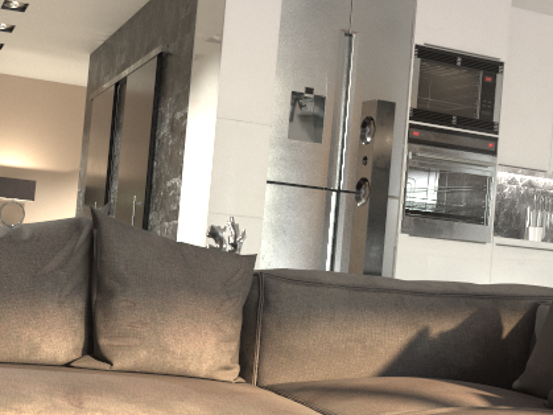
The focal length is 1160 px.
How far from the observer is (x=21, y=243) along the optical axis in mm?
2744

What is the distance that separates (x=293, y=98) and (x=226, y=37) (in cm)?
58

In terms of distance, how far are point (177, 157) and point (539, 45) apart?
250 cm

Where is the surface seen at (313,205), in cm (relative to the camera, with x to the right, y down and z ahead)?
(21, -1, 648)

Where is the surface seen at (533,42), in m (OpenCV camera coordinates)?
(1.68, -1.07, 7.53)

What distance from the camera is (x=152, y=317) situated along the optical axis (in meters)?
2.70

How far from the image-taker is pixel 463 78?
6.98 meters

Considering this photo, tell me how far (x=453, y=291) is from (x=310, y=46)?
3419mm

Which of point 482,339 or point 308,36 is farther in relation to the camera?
point 308,36

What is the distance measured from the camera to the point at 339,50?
6.57 metres

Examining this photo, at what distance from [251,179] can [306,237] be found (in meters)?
0.47

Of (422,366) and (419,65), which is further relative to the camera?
(419,65)

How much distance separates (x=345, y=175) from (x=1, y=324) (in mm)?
4086

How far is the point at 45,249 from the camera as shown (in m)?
2.76

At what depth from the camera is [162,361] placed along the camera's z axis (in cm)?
269

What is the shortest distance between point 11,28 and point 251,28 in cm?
430

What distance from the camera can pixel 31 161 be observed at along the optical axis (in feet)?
41.2

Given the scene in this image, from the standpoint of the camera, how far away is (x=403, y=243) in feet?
22.2

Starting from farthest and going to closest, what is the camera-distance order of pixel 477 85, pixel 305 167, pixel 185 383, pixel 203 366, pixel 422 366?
1. pixel 477 85
2. pixel 305 167
3. pixel 422 366
4. pixel 203 366
5. pixel 185 383

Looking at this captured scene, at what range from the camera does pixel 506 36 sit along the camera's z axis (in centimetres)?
711

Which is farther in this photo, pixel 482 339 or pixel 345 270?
pixel 345 270

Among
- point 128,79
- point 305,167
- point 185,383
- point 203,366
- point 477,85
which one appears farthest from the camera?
point 128,79

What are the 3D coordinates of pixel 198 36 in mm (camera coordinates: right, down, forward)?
(-445, -986, 6758)
